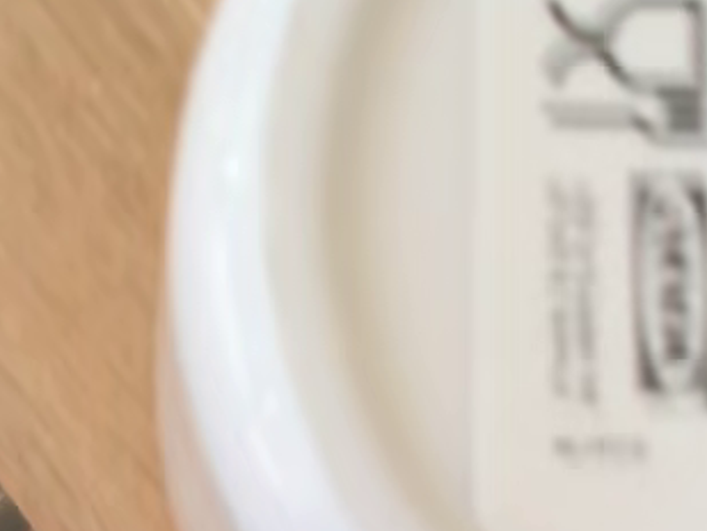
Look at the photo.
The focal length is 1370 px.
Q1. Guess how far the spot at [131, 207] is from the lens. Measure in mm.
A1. Approximately 165 mm.

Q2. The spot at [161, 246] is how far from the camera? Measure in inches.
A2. That's 6.4 in.

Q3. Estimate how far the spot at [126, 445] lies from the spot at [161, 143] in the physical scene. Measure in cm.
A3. Looks like 3.7 cm.

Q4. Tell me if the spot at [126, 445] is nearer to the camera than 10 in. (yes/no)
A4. Yes.

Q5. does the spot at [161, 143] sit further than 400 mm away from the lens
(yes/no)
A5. No.

